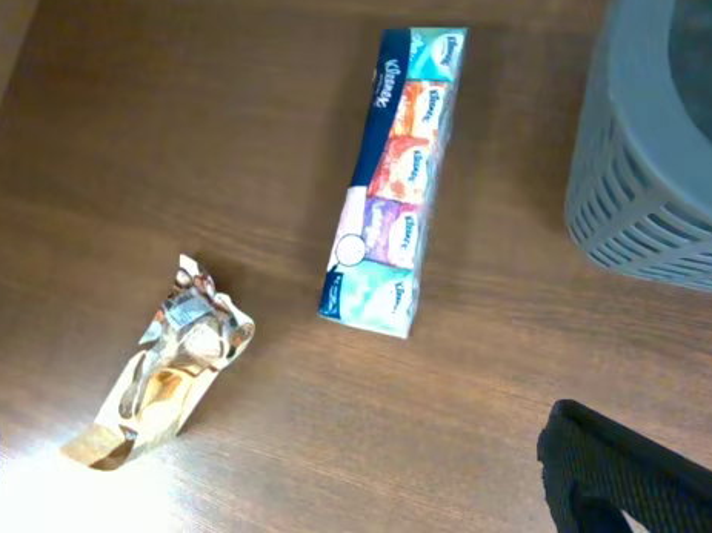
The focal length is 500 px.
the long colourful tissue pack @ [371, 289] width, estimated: 66 millimeters
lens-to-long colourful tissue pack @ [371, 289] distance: 399 millimeters
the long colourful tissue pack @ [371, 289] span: 265 millimeters
